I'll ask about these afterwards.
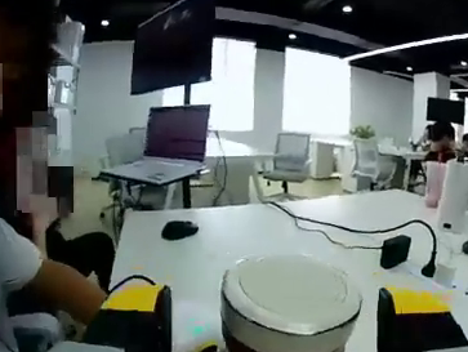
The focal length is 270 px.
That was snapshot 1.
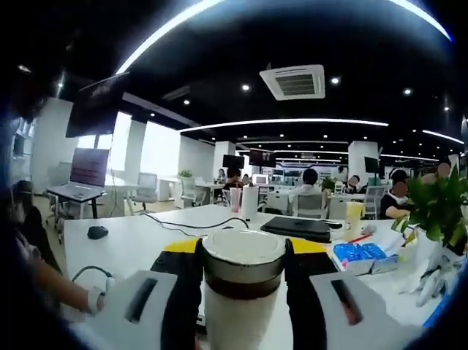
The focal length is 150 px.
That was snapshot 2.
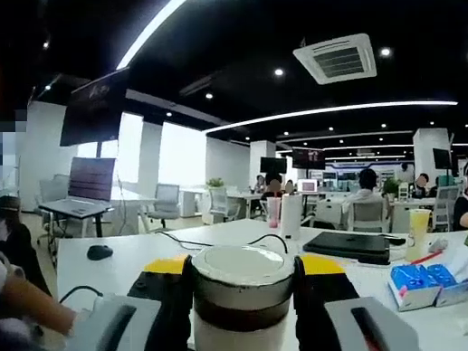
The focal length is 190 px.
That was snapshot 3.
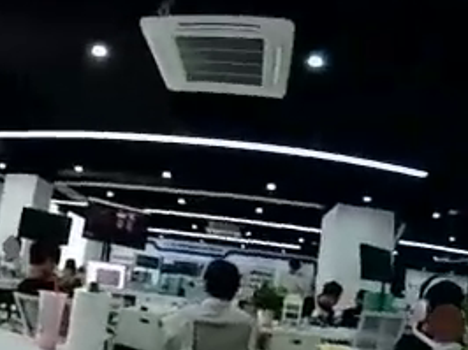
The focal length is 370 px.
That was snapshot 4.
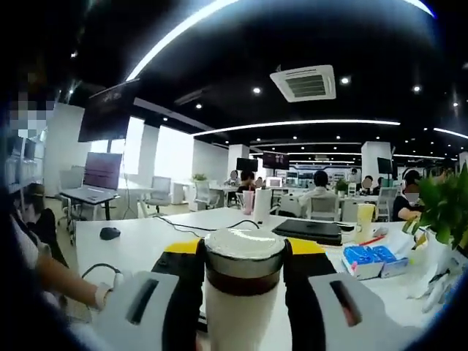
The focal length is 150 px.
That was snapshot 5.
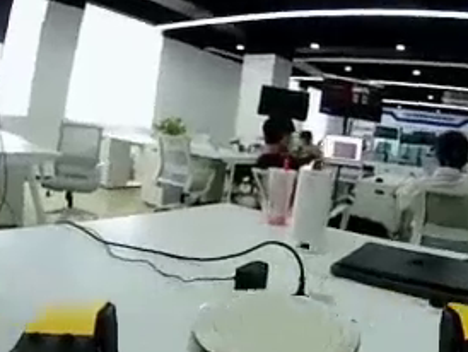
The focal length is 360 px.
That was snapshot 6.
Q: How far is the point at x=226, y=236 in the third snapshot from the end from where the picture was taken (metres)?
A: 5.74m
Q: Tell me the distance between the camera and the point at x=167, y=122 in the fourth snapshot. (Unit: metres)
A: 4.26m
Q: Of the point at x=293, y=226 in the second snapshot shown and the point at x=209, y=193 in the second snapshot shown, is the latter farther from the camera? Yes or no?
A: yes
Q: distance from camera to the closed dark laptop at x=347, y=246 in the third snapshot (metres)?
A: 0.58m
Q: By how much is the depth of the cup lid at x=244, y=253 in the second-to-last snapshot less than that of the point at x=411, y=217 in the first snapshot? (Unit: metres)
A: 0.69m
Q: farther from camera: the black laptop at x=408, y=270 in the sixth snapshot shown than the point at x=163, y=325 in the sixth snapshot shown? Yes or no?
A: yes
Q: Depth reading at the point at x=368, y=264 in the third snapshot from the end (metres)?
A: 3.41m
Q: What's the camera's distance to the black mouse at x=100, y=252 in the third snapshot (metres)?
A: 0.46m
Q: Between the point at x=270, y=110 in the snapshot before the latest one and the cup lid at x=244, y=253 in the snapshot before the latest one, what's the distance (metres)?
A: 4.08m
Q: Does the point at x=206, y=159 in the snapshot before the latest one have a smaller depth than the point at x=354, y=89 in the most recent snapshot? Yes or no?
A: no
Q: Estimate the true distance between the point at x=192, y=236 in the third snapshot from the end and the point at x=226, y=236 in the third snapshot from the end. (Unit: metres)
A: 0.52m
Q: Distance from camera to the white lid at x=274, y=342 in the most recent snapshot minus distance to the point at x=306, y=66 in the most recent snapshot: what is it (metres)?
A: -5.81m
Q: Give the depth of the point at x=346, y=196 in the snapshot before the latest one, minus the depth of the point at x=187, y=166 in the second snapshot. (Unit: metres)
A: -3.52m
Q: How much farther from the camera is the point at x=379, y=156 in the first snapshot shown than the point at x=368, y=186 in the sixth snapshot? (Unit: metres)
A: 0.50m
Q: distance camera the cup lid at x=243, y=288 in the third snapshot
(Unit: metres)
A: 0.08m
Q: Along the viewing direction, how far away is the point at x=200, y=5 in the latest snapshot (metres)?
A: 4.93m
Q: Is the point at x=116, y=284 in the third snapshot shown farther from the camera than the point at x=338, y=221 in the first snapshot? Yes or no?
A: no
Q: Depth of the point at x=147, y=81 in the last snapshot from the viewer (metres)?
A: 5.67m
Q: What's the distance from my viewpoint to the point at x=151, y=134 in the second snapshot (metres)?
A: 4.49m
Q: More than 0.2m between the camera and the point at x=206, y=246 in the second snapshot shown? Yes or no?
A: no
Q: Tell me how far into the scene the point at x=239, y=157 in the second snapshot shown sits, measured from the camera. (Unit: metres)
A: 4.16m
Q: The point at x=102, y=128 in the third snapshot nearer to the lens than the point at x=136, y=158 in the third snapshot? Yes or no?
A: yes
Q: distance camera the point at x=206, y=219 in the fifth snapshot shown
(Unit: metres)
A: 0.90m
